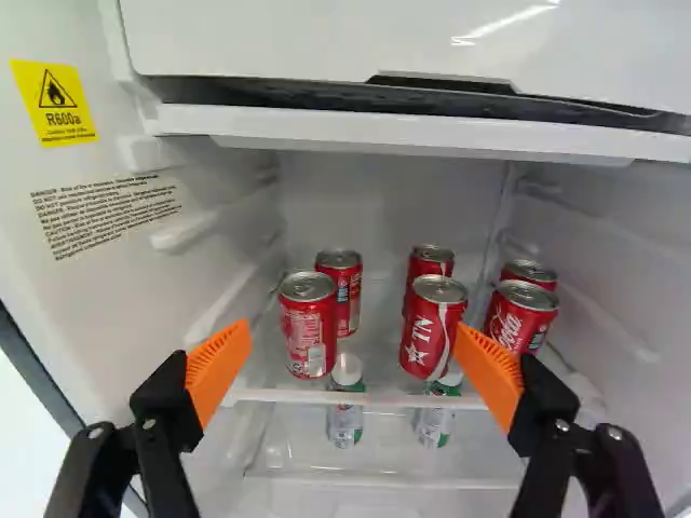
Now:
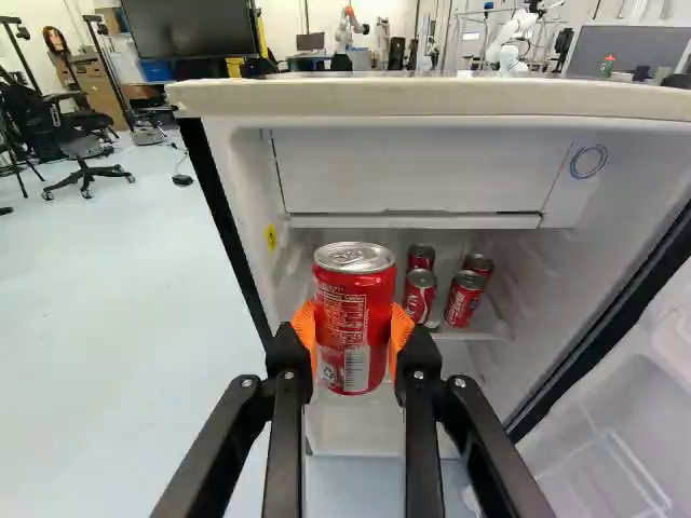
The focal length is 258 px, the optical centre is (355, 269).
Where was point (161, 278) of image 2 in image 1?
hidden
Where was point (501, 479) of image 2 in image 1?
on the gripper
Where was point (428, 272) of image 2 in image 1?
[449, 280]
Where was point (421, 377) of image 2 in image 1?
on the gripper
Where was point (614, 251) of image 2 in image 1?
out of view
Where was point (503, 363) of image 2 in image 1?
hidden
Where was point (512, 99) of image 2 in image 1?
out of view
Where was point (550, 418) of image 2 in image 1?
out of view
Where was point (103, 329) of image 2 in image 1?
out of view
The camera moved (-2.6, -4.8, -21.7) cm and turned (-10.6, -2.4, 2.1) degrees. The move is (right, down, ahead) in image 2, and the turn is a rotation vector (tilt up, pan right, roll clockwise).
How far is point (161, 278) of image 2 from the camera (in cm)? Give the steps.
In image 1: hidden, so can't triangulate
Depth ≈ 124.4 cm
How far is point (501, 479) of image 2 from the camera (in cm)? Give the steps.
In image 1: it moves with the camera, so can't triangulate
Depth ≈ 8.4 cm
